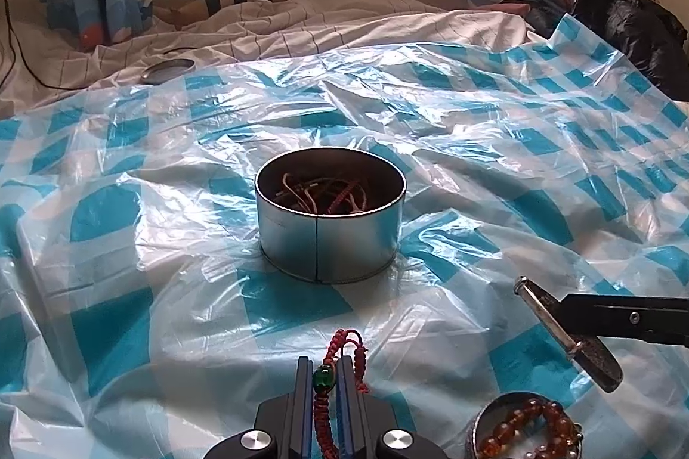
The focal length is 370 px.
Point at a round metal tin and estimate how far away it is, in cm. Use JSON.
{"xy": [331, 222], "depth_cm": 20.0}
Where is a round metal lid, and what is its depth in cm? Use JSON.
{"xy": [168, 71], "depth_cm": 54.1}
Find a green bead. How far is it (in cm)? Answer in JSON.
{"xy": [324, 377], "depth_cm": 12.1}
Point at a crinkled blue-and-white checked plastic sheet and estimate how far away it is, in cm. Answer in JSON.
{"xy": [83, 257], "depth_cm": 20.6}
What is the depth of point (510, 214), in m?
0.26
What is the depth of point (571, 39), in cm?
57.8
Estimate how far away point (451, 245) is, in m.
0.24
